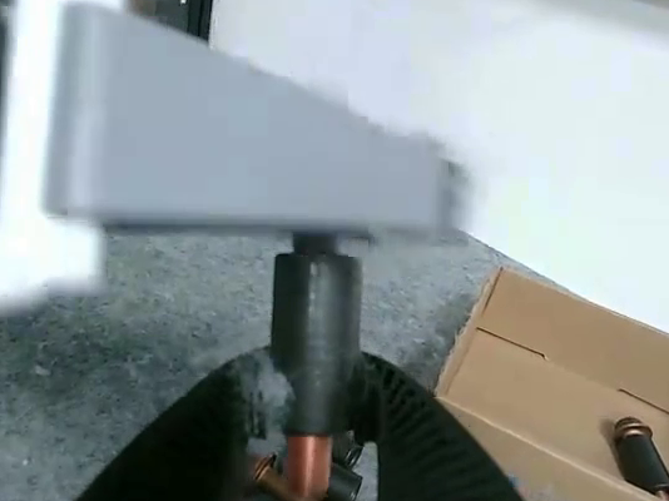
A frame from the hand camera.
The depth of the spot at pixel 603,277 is 45.8 cm.
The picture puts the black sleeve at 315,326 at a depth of 11.4 cm.
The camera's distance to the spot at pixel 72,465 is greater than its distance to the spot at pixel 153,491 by 16.0 cm.
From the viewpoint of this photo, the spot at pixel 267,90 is 8.5 cm away.
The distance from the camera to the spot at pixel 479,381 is 34.6 cm.
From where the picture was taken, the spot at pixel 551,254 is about 48.2 cm away.
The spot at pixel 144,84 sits 7.2 cm from the camera.
